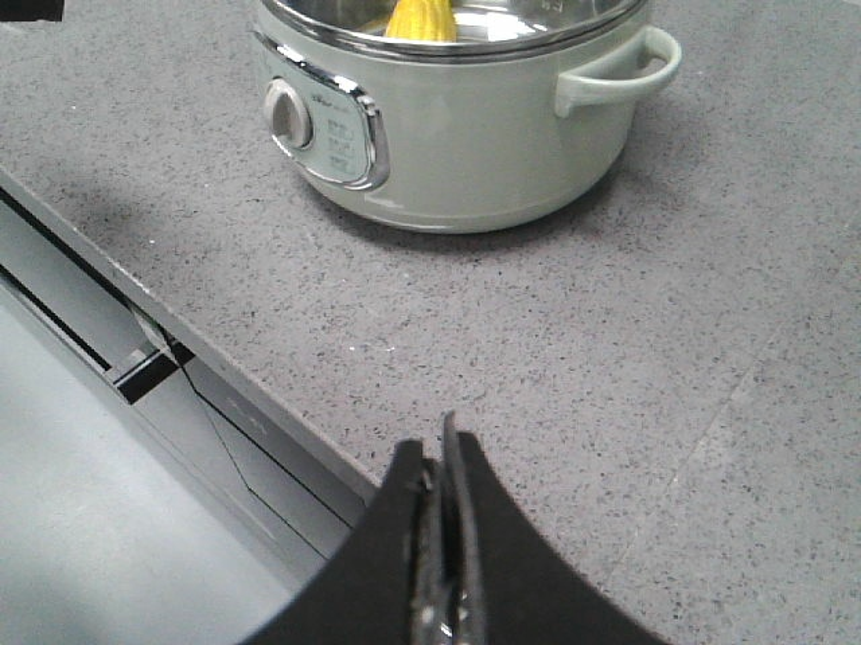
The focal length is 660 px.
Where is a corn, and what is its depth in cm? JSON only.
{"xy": [408, 26], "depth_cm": 42.5}
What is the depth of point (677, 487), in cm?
32.2
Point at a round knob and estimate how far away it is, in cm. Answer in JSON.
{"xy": [285, 110], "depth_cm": 37.0}
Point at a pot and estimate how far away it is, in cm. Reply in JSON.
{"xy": [476, 133], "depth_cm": 34.8}
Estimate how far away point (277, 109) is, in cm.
36.7
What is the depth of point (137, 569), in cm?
112.9
